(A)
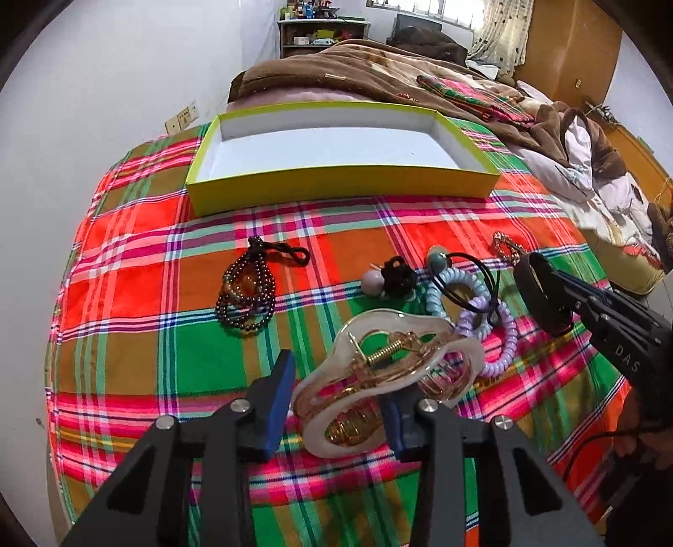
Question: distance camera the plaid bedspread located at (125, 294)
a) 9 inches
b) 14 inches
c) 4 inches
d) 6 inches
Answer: d)

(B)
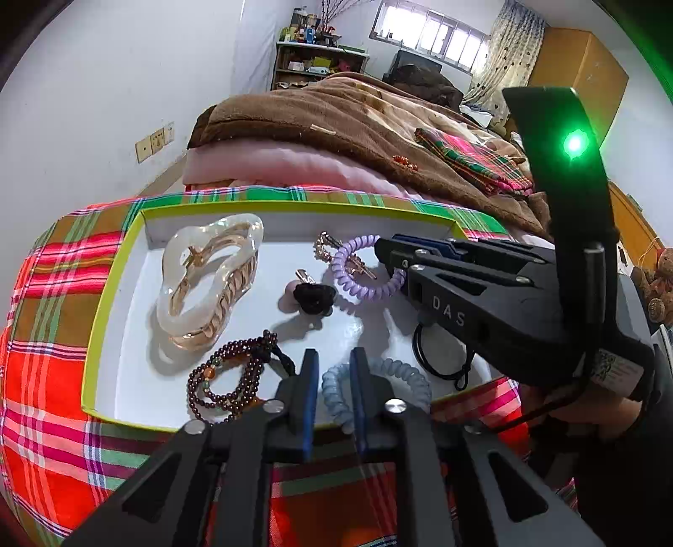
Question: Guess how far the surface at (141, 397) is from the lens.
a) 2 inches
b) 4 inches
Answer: b)

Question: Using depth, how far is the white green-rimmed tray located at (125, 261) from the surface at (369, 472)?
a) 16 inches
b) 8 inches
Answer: b)

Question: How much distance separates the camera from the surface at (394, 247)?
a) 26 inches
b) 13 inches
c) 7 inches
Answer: c)

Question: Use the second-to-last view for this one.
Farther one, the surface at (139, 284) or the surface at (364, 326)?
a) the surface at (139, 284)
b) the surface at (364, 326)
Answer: a)

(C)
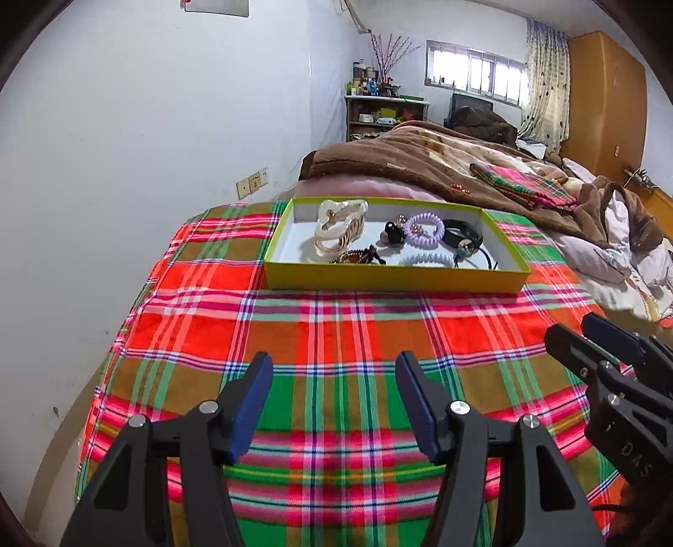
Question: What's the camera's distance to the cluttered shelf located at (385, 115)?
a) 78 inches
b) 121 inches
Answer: a)

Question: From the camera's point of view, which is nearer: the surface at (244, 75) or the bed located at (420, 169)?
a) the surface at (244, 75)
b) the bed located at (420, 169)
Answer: b)

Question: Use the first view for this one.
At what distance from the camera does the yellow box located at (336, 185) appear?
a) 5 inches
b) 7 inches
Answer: b)

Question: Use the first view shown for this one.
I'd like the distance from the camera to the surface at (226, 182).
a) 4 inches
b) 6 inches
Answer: b)

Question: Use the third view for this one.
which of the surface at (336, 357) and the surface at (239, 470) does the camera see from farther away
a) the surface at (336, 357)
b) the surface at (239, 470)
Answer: a)

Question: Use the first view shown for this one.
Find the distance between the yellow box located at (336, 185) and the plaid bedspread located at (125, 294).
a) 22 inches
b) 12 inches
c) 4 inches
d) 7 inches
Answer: d)

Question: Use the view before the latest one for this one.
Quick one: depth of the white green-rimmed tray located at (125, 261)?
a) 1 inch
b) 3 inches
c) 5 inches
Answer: c)

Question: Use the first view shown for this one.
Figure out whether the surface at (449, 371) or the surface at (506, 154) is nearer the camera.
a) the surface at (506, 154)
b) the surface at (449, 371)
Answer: b)

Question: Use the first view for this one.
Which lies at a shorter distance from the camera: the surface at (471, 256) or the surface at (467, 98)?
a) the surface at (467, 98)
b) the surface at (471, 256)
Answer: b)

